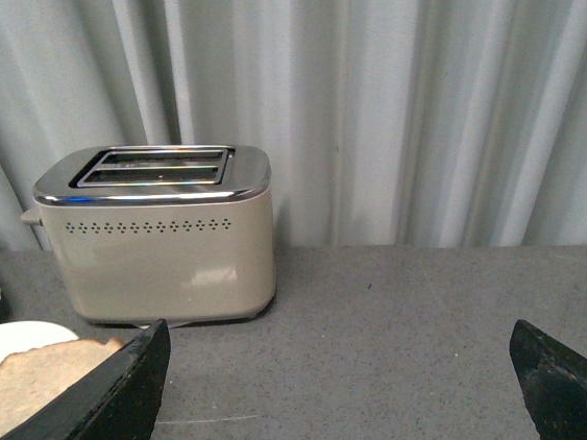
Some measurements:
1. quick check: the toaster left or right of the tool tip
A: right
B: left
B
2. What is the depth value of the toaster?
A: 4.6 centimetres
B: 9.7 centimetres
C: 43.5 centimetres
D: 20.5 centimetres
C
